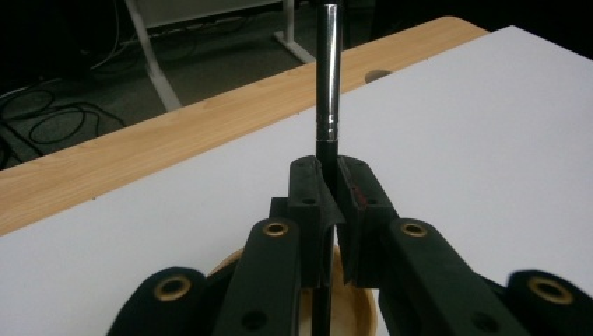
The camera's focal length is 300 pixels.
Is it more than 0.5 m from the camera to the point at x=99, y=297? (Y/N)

N

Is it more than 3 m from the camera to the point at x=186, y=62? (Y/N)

N

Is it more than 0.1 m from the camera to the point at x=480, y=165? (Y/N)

Y

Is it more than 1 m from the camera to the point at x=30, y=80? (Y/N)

Y

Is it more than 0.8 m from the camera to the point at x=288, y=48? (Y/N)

Y

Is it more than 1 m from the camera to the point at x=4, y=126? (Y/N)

Y

